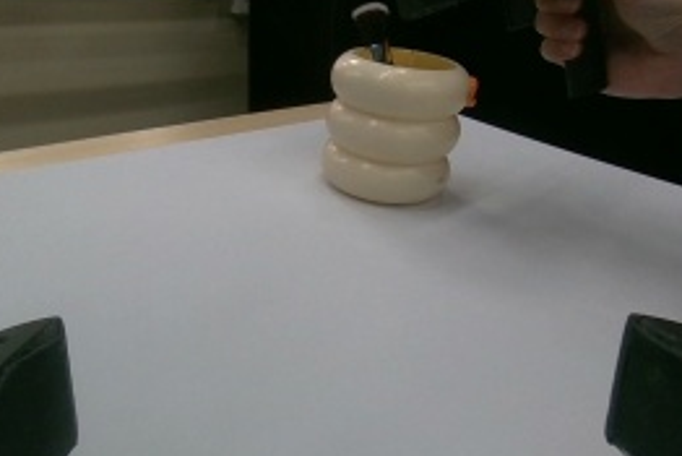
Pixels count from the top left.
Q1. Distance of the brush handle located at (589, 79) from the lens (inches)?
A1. About 15 inches

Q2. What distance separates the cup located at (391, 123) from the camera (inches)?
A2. About 16 inches

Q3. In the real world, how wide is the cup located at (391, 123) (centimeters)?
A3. About 10 centimeters

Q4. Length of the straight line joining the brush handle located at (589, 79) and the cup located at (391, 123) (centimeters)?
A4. About 13 centimeters

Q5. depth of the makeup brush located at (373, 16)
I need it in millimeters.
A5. About 421 millimeters

